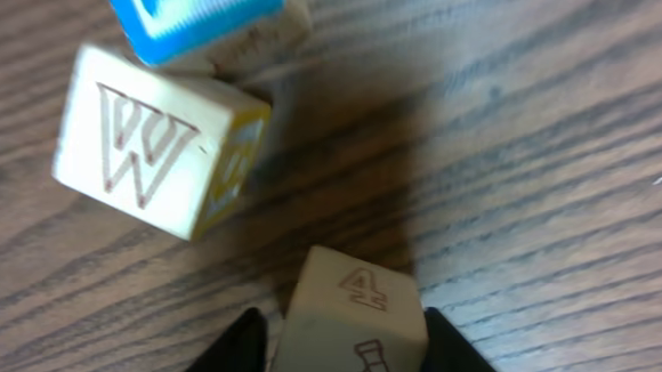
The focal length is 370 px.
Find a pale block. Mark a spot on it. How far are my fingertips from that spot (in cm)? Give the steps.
Where the fingertips would meet: at (332, 328), depth: about 9.5 cm
Pale block: at (199, 31), depth: about 6.4 cm
Ahead = object depth - fingertip depth = 6.4 - 9.5 = -3.1 cm
Right of the fingertips: about -2.3 cm
Down from the fingertips: about -6.2 cm
Total distance = sqrt(ahead^2 + right^2 + down^2) = sqrt((-3.1)^2 + (-2.3)^2 + (-6.2)^2) = 7.3 cm
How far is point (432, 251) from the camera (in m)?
0.10
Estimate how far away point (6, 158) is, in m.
0.11
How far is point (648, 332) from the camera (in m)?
0.10
